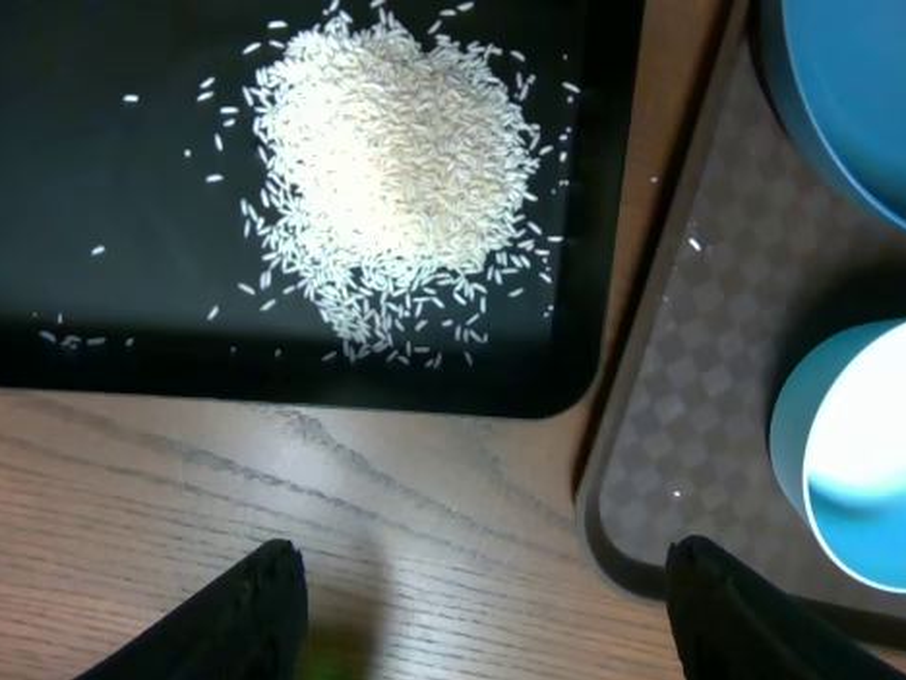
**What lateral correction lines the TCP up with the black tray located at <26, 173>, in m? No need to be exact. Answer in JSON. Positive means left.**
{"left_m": 0.17}

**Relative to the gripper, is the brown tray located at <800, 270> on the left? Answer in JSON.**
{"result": false}

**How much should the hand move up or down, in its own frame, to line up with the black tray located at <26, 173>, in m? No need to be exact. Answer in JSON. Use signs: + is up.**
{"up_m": 0.03}

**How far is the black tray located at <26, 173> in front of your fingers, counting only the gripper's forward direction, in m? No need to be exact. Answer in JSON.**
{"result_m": 0.17}

